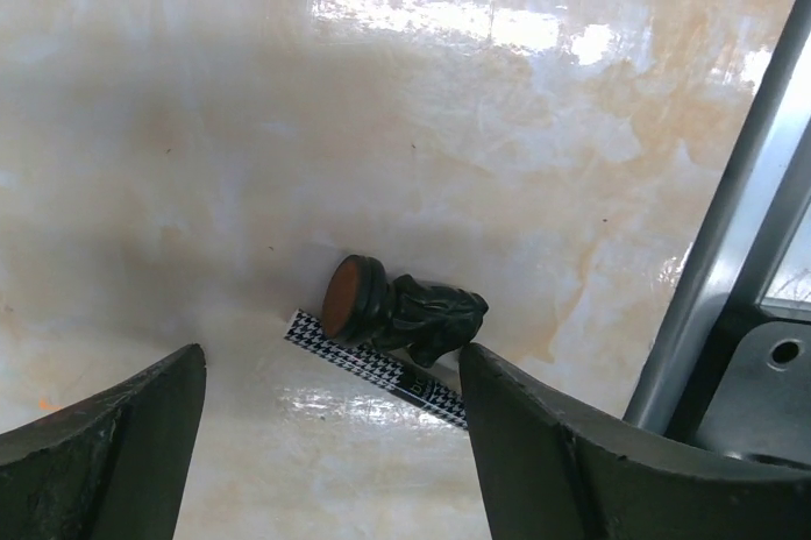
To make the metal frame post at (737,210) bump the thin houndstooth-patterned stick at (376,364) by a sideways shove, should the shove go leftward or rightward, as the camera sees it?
leftward
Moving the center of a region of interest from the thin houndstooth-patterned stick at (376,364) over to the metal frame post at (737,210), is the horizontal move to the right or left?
right
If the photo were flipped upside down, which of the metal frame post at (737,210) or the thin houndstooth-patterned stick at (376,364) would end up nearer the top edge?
the thin houndstooth-patterned stick
